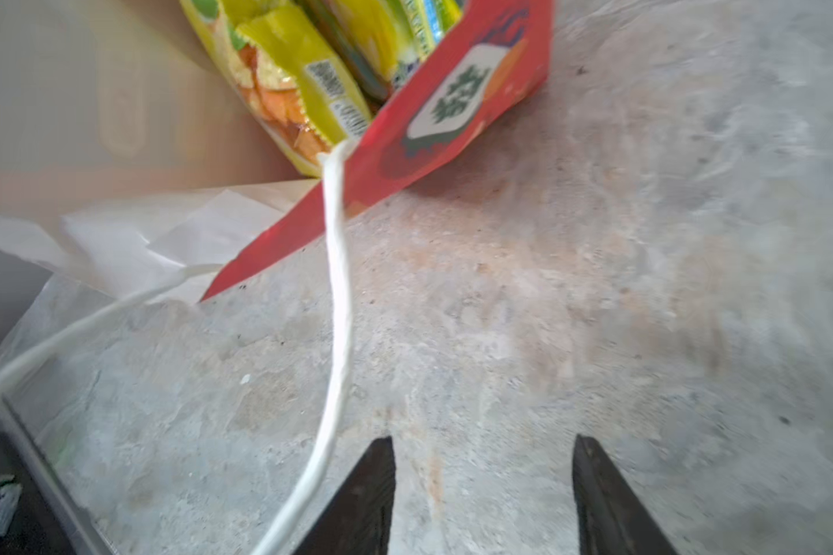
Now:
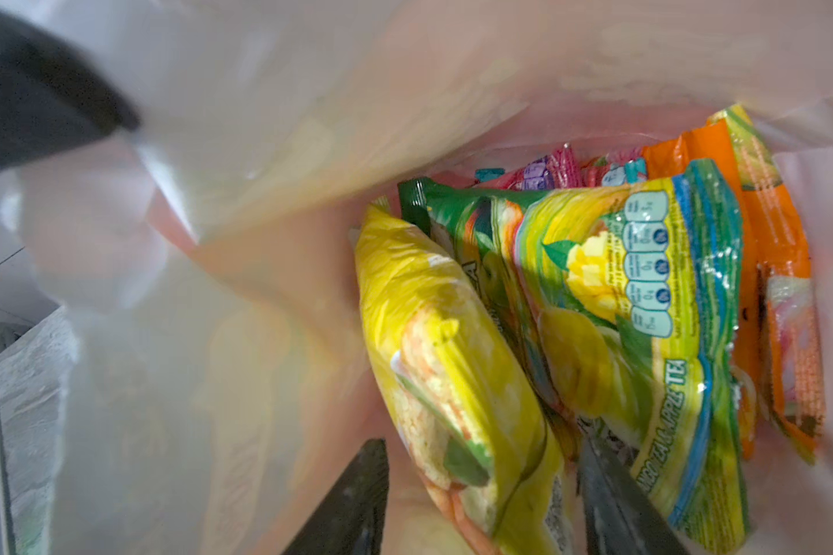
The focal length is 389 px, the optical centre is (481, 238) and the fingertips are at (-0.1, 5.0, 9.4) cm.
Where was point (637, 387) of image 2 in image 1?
out of view
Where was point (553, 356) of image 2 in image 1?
[359, 40]
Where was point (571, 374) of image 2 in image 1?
[374, 45]
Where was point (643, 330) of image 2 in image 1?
out of view
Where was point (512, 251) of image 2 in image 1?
out of view
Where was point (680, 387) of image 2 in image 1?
out of view
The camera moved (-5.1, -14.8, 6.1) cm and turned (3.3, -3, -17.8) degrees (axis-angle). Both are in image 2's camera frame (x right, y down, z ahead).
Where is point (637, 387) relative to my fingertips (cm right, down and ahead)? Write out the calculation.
Match in image 1: out of view, so can't triangulate
Depth by eye: about 12.8 cm
Right of the camera: about 5.2 cm
Down from the camera: about 4.6 cm
Offset = (right, down, depth) - fingertips = (5.2, 4.6, 12.8) - (-0.1, 5.0, 9.4) = (5.3, -0.4, 3.4) cm
Between the fingers? no
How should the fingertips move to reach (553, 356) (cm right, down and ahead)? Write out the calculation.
Match in image 1: (359, 40)
Lens distortion: small
Without the rotation = (359, 40) rotated by (-3.3, 3, 17.8) degrees = (444, 46)
Parallax in y = 46 - 356 = -310 px
Pixels from centre = 46 - 238 = -192 px
Depth = (focal length * move down - pixels from centre * move ahead) / parallax = (389 * (-14.8) - (-192) * 6.1) / (-310) = (-5757.2 - (-1171.2)) / (-310) = -4586 / (-310) = 14.8 cm
Right of the camera: about 2.7 cm
Down from the camera: about 4.2 cm
Offset = (right, down, depth) - fingertips = (2.7, 4.2, 14.8) - (-0.1, 5.0, 9.4) = (2.8, -0.8, 5.4) cm
Between the fingers? no
